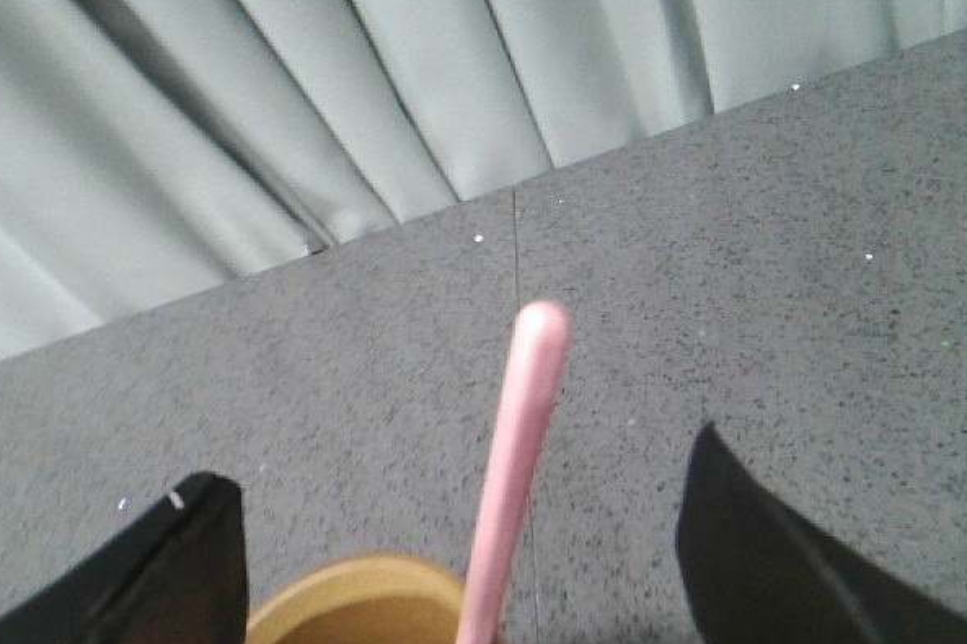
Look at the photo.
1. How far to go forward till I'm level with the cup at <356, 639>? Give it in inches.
2.8 inches
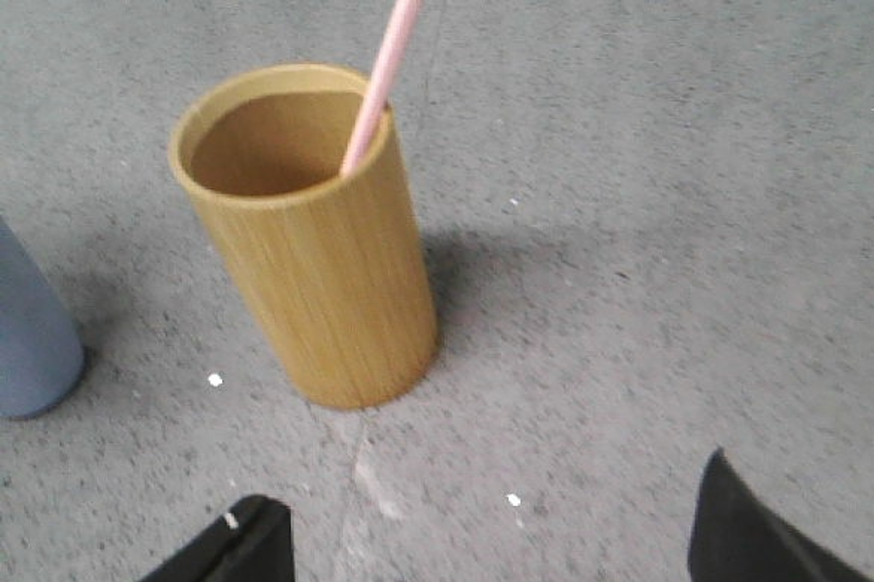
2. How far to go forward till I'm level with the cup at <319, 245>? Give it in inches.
6.2 inches
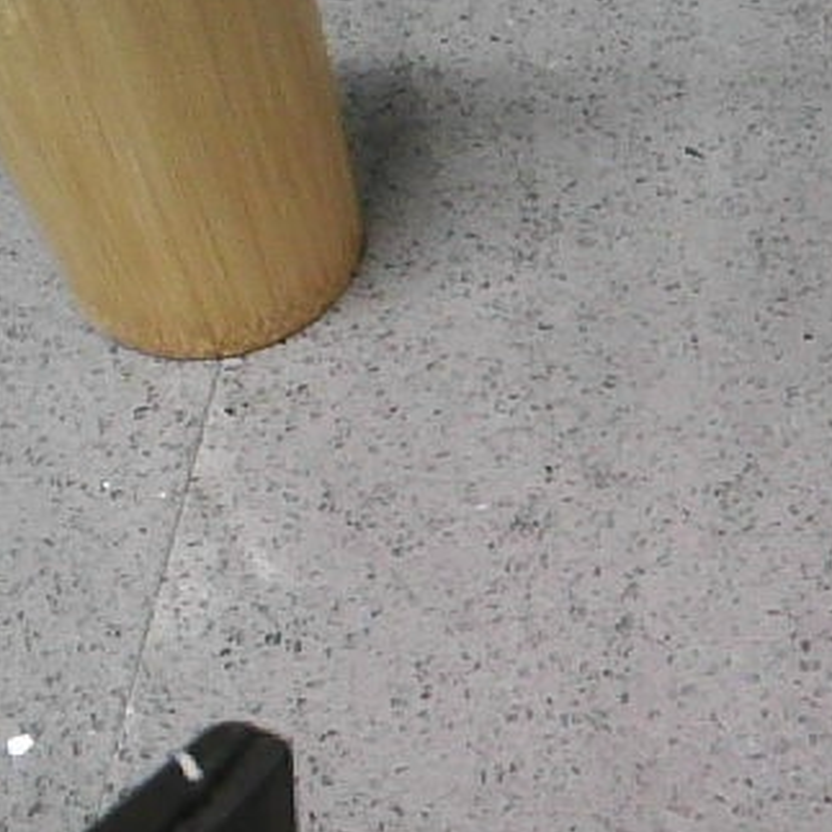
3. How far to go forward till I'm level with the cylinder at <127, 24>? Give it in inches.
6.4 inches
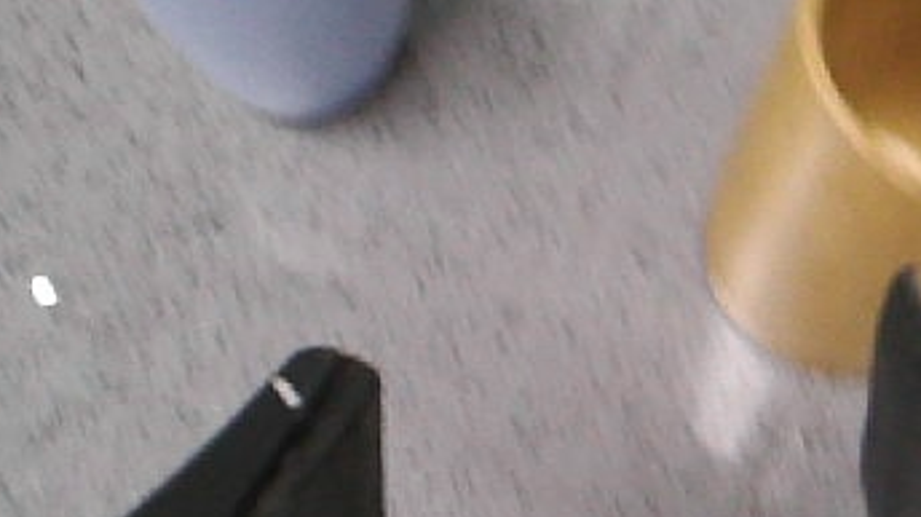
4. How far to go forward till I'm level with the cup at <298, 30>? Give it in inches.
8.0 inches
